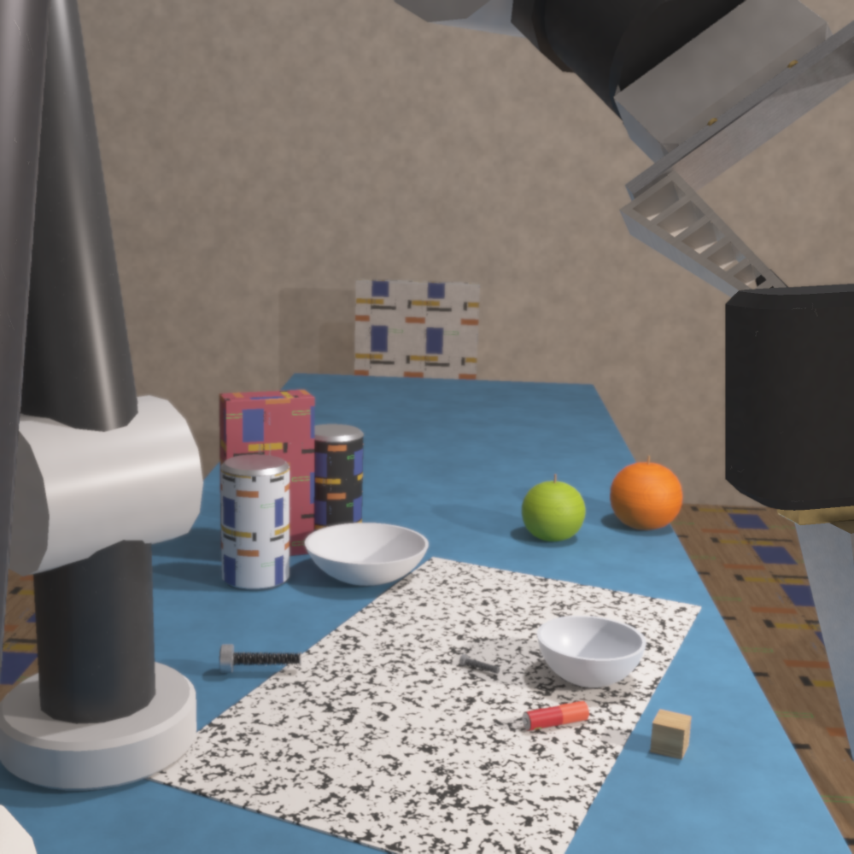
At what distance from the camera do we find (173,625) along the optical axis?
99.6 cm

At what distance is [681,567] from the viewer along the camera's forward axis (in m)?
1.18

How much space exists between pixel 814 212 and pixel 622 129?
0.73 meters

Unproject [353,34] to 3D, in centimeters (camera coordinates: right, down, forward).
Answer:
(-25.5, -135.3, 383.7)

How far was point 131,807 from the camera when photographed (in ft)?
2.35

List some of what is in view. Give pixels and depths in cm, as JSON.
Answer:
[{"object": "can", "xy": [337, 475], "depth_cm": 119.6}, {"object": "bowl", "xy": [366, 550], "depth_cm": 116.5}]

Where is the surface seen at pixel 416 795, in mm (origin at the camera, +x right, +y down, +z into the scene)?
(-7, 244, 738)

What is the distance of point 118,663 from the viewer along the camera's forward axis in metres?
0.74

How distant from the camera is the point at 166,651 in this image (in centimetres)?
94.4

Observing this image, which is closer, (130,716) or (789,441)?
(789,441)

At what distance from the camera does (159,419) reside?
0.75 metres

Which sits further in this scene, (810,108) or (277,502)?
(277,502)

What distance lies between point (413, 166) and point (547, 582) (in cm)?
300.9

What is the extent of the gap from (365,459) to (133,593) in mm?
833

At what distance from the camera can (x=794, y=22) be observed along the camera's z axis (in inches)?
15.73

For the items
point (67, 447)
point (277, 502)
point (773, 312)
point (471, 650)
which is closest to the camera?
point (773, 312)

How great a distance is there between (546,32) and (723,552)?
3.34 meters

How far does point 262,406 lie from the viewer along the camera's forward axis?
1130 millimetres
